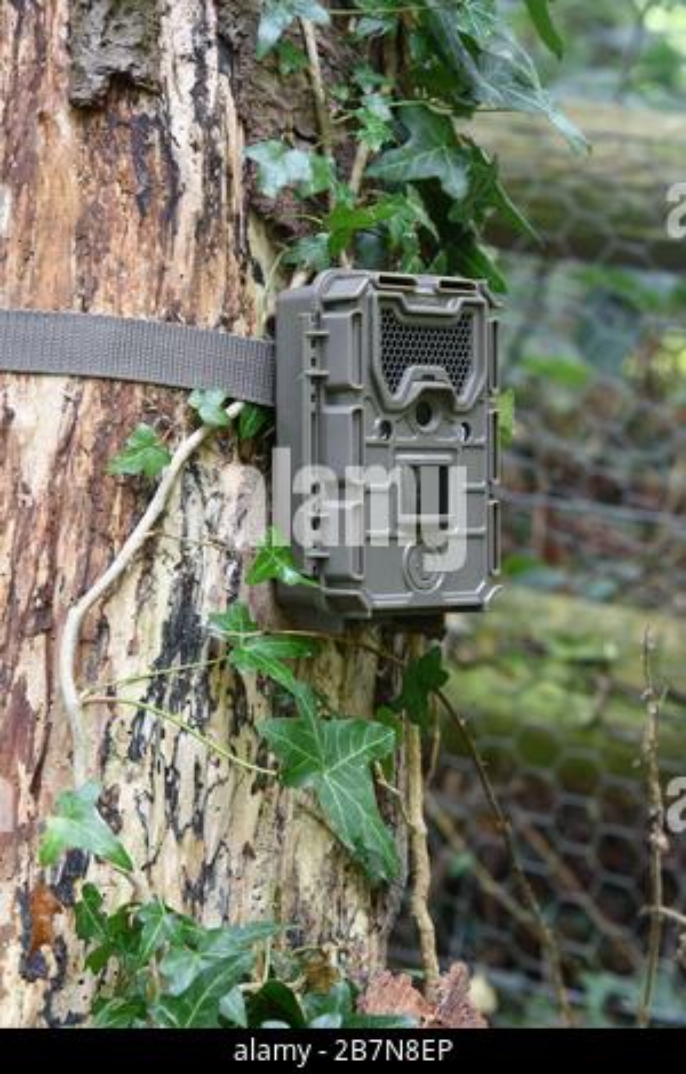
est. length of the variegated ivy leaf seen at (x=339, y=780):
7.8 centimeters
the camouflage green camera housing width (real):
8.6 centimeters
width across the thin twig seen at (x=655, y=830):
0.7 centimeters
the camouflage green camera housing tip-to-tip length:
13.6 centimeters
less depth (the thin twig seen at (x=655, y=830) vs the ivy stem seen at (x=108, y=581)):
The ivy stem
